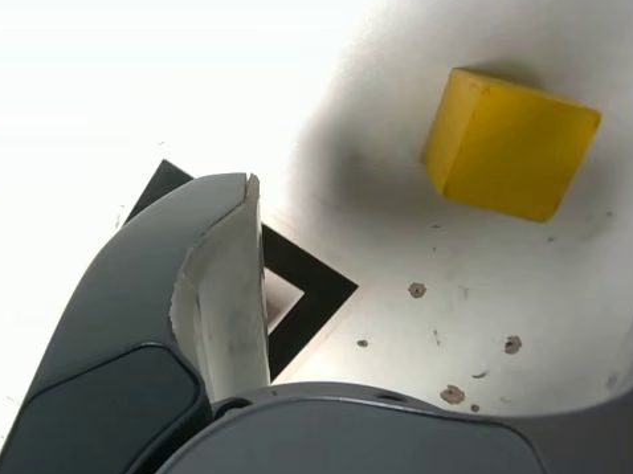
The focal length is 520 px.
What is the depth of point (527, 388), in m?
0.255
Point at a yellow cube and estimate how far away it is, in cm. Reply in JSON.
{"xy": [509, 143], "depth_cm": 16.7}
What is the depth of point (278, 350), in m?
0.260
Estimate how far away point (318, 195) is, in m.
0.225
